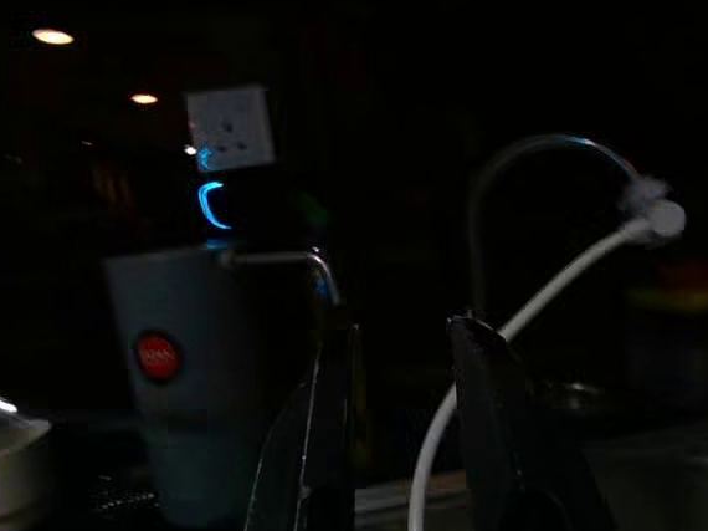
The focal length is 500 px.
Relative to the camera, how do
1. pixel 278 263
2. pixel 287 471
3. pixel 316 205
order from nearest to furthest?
pixel 287 471 < pixel 278 263 < pixel 316 205

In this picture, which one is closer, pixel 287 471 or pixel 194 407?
pixel 287 471

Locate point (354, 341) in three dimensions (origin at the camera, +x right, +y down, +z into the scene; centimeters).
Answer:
(0.0, 1.4, 9.1)

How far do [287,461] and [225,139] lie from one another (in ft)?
1.654

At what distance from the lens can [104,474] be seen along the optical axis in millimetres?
552

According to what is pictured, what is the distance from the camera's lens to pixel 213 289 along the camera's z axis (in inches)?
16.29

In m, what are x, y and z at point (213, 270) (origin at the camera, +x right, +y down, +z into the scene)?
(-0.114, 0.004, 0.413)

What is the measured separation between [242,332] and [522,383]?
37.3 centimetres

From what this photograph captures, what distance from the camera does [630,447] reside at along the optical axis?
0.506 m

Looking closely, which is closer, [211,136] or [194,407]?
[194,407]

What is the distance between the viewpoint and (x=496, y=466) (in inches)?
2.99

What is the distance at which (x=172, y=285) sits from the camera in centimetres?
40.5

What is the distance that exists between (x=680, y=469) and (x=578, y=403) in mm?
110

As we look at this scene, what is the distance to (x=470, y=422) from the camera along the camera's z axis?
3.62 inches

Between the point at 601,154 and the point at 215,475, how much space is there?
44.6 cm

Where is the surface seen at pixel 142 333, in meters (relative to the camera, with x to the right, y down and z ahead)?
(-0.171, 0.055, 0.411)

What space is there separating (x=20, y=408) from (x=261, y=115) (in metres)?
0.411

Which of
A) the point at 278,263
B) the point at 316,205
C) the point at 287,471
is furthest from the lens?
the point at 316,205

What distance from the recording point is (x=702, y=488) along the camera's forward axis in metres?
0.482

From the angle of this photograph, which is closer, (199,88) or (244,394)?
(244,394)

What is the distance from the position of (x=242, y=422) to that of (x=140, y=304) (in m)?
0.132

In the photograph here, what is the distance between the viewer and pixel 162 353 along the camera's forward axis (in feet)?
1.346

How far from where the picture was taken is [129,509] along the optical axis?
492 millimetres
